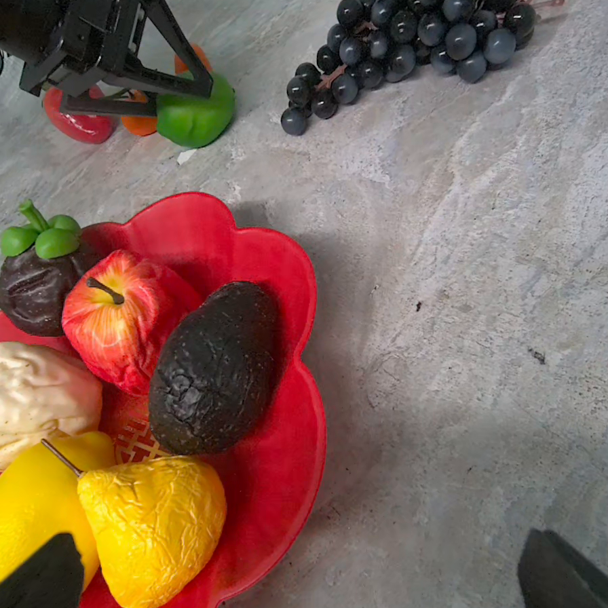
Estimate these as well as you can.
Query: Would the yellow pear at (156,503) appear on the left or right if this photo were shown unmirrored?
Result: Left.
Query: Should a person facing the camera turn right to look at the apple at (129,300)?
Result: Yes.
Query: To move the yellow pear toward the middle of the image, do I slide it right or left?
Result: Right.
